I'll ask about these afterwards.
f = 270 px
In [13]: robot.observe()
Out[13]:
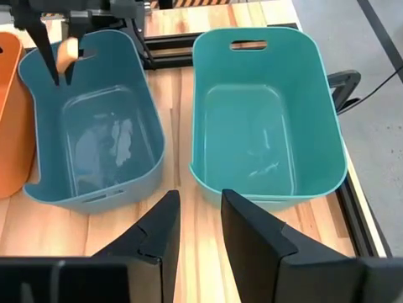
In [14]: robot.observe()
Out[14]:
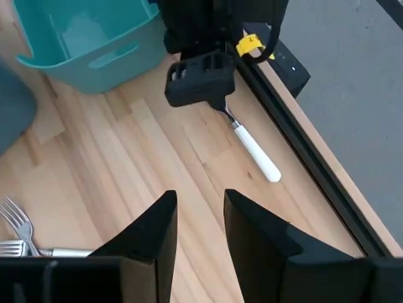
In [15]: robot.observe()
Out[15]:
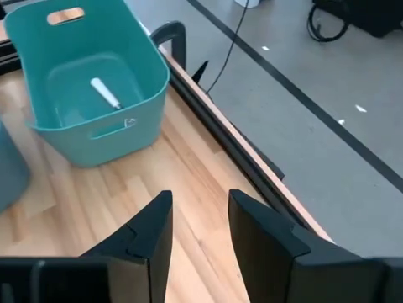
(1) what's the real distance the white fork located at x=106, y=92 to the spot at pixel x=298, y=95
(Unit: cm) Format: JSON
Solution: {"answer_cm": 146}
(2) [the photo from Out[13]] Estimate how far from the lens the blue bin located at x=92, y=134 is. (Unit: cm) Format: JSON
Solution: {"answer_cm": 48}
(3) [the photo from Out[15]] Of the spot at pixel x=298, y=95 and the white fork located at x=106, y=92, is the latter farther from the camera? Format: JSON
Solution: {"answer": false}
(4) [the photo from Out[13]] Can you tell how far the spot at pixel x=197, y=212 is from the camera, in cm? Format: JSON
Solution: {"answer_cm": 42}
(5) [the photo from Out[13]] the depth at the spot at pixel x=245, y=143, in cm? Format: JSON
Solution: {"answer_cm": 47}
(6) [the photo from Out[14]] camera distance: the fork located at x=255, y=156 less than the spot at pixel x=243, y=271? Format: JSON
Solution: {"answer": false}
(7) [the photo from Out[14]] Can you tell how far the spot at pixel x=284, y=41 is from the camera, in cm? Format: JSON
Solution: {"answer_cm": 130}
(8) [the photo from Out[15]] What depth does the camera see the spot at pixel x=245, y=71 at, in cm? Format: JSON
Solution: {"answer_cm": 178}
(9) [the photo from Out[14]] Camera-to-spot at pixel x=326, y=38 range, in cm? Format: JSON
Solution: {"answer_cm": 130}
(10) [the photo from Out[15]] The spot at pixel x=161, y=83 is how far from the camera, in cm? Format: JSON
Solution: {"answer_cm": 38}
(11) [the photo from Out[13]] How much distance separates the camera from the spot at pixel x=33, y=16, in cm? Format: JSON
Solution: {"answer_cm": 26}
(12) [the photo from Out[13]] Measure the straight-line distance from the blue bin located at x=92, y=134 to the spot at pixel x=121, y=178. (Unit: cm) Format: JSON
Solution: {"answer_cm": 10}
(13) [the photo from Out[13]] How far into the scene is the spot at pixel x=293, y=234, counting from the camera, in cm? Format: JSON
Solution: {"answer_cm": 7}
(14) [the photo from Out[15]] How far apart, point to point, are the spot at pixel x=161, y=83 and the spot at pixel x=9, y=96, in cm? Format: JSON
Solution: {"answer_cm": 30}
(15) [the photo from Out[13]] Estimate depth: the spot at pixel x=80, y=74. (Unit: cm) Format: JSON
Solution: {"answer_cm": 47}
